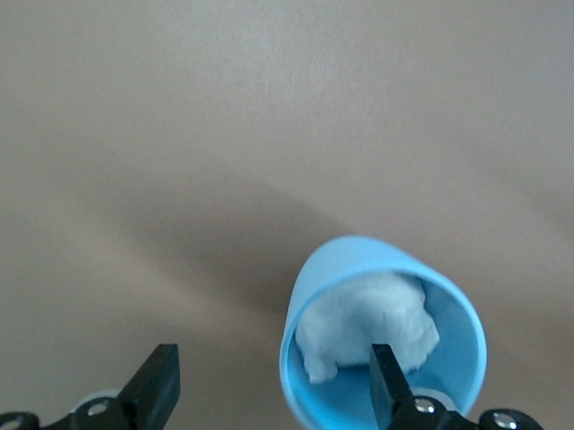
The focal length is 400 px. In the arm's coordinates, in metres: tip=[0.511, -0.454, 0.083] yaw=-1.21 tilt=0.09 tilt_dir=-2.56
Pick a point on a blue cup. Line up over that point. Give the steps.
Blue cup: at (334, 409)
Where the gripper would land: (274, 358)
Error right in the image ≈ 0.026 m
Error up in the image ≈ -0.030 m
Image right, in the arm's axes = (cos(yaw), sin(yaw)) = (cos(-1.21), sin(-1.21)) = (0.353, -0.936)
Image up, in the arm's axes = (-sin(yaw), cos(yaw)) = (0.936, 0.353)
Move = error right × image right + error up × image up = 0.026 × (0.353, -0.936) + (-0.030) × (0.936, 0.353) = (-0.019, -0.035) m
Goal = tip + move = (0.511, -0.454) + (-0.019, -0.035) = (0.492, -0.489) m
Distance to move = √((-0.019)² + (-0.035)²) = 0.040 m
Lined up to begin with (within 0.02 m)? 0.040 ≥ 0.02, so no
